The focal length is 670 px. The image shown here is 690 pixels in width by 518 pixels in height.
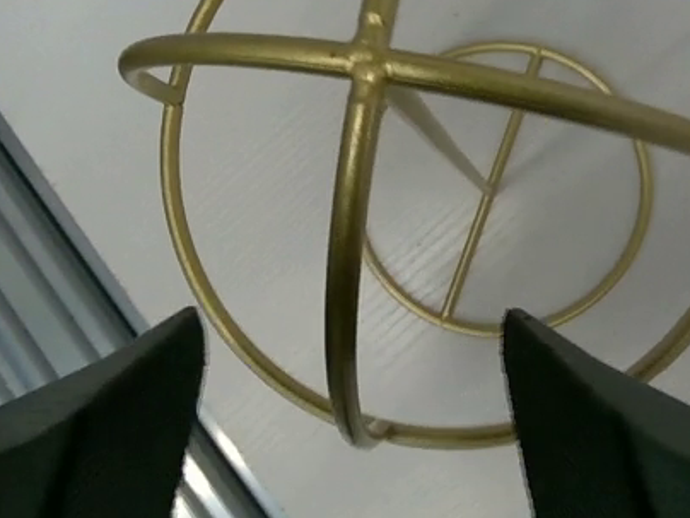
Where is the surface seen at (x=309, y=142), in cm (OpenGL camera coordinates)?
(-1.8, 6.1, -35.1)

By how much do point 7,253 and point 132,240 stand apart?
85mm

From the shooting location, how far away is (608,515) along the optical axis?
84 millimetres

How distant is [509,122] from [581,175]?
0.042m

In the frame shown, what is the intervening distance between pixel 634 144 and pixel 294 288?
181 millimetres

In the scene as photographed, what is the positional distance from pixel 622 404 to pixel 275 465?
29.0cm

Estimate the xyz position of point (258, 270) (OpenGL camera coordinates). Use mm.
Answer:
(-46, -6, -359)

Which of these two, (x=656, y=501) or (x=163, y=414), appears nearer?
(x=656, y=501)

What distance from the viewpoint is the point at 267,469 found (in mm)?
358

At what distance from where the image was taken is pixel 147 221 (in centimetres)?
37.8

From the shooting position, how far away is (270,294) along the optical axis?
1.172ft

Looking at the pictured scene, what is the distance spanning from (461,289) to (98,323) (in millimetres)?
207

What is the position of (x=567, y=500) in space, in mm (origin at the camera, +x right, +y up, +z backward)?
(34, -36, -100)

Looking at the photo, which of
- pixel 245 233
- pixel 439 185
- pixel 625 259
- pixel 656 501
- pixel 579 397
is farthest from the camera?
pixel 245 233

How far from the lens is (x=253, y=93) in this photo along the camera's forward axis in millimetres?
360

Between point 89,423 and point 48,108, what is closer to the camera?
point 89,423

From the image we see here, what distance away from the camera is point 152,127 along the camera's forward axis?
37.7cm

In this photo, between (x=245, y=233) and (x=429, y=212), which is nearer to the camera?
(x=429, y=212)

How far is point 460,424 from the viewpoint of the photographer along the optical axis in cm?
32.9

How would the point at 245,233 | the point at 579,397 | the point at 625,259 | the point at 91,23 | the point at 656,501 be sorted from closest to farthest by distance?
the point at 656,501, the point at 579,397, the point at 625,259, the point at 245,233, the point at 91,23

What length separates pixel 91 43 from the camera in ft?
1.275

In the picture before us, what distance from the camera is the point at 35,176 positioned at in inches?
15.63

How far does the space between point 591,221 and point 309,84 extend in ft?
0.522
